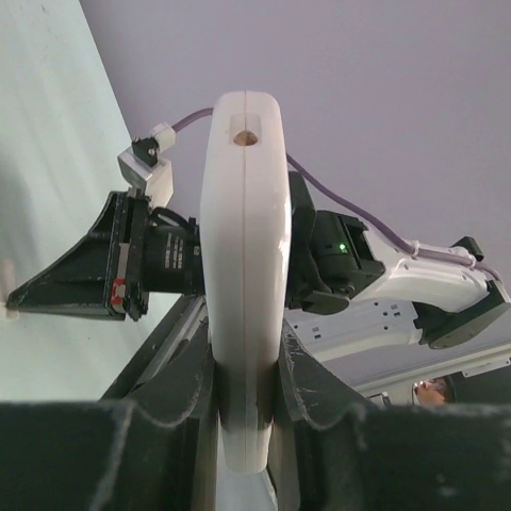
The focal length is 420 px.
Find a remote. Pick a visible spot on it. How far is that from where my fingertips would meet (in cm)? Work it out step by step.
Where the fingertips would meet: at (248, 308), depth ≈ 14.9 cm
Remote: at (244, 246), depth ≈ 7.9 cm
Ahead = object depth - fingertip depth = 7.9 - 14.9 = -7.0 cm
Right of the fingertips ≈ 0.0 cm
Down from the fingertips ≈ -2.0 cm
Distance = √(ahead² + right² + down²) = √((-7.0)² + 0.0² + (-2.0)²) = 7.3 cm
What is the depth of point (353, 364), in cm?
99.5
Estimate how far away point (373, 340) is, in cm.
52.2
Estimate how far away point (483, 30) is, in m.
0.742
